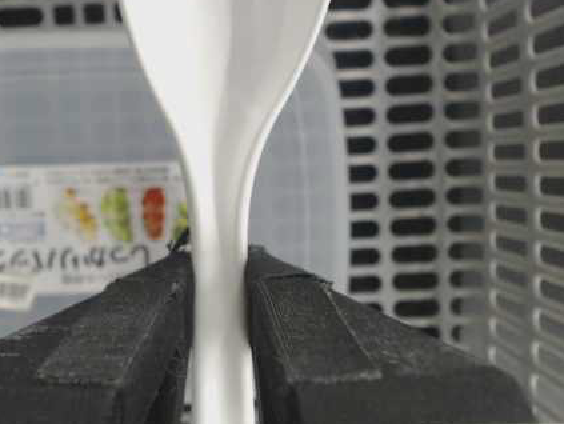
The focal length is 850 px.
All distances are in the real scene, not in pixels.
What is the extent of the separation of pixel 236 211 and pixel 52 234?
206 millimetres

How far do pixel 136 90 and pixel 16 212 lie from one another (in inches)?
2.78

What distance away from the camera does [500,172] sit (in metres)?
0.414

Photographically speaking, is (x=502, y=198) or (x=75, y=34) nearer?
(x=75, y=34)

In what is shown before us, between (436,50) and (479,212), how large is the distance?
8.5 cm

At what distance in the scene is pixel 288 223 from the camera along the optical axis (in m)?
0.357

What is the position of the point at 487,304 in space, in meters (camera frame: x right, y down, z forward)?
(0.103, 0.047, 0.431)

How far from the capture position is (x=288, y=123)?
0.353m

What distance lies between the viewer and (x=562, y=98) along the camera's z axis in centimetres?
35.7

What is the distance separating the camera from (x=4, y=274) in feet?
1.133

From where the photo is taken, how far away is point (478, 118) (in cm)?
43.0

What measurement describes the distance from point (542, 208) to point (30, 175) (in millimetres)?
221

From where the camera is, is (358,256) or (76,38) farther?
(358,256)

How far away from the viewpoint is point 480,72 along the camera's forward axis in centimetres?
42.0

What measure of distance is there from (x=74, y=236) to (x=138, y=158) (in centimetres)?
4.2

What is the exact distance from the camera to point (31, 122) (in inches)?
13.49

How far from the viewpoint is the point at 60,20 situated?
1.270 feet

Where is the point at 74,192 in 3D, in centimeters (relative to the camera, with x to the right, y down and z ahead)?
(-8.6, -0.8, 34.7)

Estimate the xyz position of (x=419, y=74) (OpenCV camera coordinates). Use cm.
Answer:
(6.9, -7.0, 43.5)

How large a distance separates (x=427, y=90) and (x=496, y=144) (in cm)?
4.7
